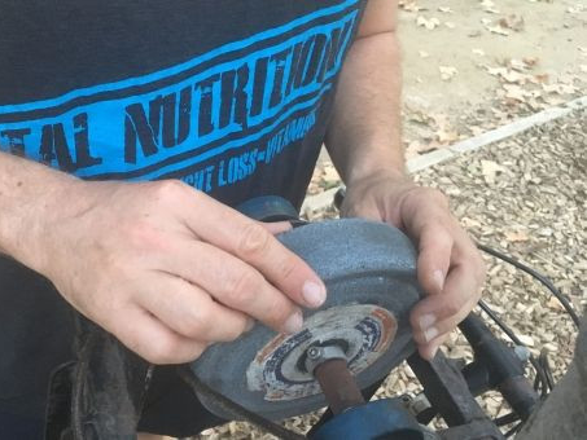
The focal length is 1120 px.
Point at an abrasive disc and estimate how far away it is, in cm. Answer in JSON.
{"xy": [342, 320], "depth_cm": 63.7}
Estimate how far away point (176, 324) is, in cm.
55.5
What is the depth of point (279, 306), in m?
0.572
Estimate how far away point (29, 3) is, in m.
0.634
